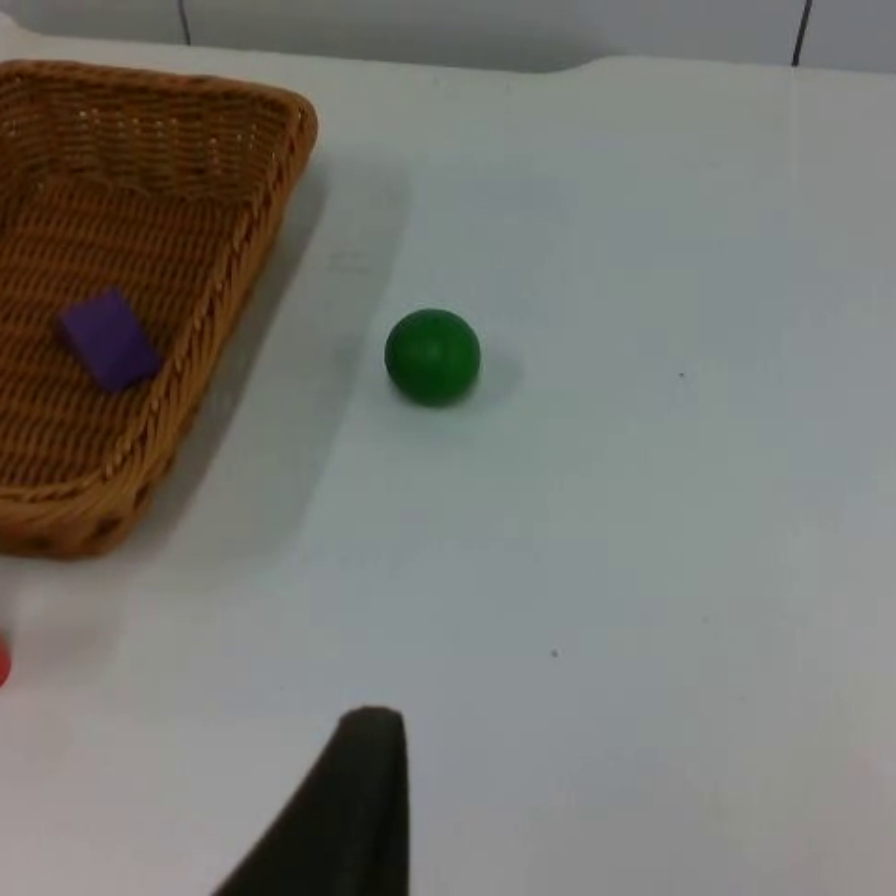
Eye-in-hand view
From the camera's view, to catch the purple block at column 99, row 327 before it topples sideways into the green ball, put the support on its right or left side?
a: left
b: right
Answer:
b: right
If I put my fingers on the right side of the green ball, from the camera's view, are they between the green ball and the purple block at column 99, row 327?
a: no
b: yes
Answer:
a: no
